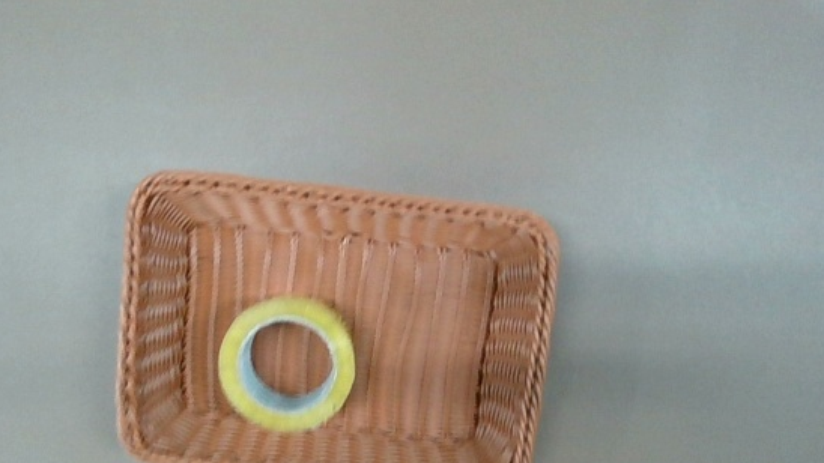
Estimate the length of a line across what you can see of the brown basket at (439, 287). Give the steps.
Physical size: about 34.4 cm
Opposite edges: (122, 313), (545, 363)
Apparent size = sqrt((545 - 122)^2 + (363 - 313)^2) = 426 px
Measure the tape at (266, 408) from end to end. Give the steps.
Physical size: about 11.4 cm
Opposite edges: (286, 296), (286, 432)
Apparent size = 432 - 296 = 136 px
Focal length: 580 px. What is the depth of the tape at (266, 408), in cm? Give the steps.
Depth = focal length * physical size / apparent size = 580 * 11.4 / 136 = 48.6 cm
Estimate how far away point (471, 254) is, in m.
0.517
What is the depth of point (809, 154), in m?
0.507
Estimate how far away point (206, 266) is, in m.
0.523
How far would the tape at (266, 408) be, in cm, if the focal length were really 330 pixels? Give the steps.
Depth = focal length * physical size / apparent size = 330 * 11.4 / 136 = 27.7 cm
